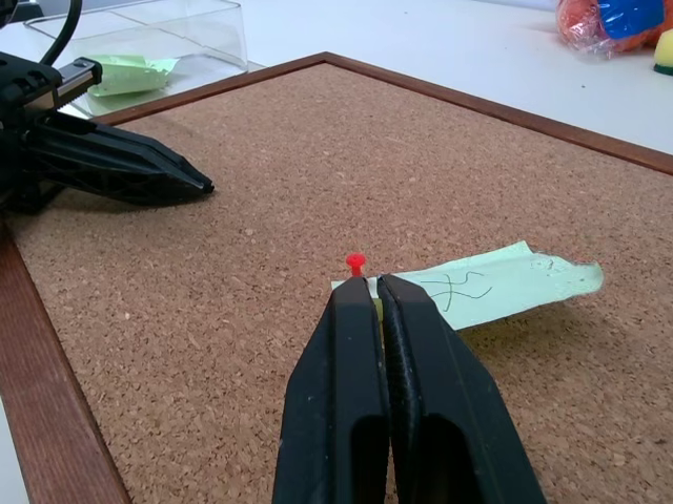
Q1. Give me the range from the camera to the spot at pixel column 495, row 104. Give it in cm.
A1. 26.8

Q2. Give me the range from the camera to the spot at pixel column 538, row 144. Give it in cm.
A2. 23.1

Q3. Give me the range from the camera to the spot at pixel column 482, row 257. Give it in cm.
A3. 15.3

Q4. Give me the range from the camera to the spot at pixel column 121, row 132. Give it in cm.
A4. 18.9

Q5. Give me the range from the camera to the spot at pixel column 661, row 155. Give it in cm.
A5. 21.2

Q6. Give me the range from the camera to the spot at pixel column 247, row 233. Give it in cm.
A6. 17.8

